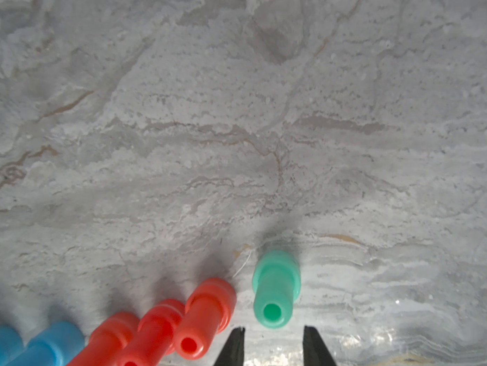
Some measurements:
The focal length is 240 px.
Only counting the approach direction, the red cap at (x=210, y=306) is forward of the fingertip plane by 2.6 cm.
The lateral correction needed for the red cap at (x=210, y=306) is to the left.
